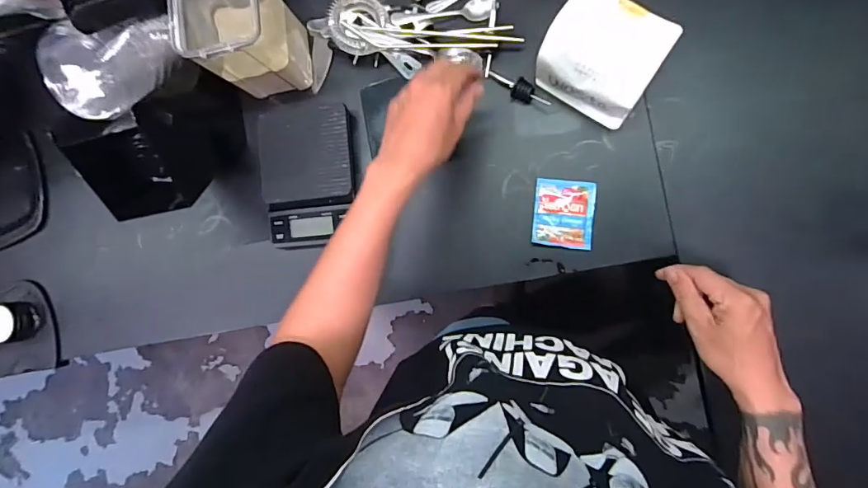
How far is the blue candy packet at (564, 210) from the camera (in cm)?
61.3
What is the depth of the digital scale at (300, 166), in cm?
66.8
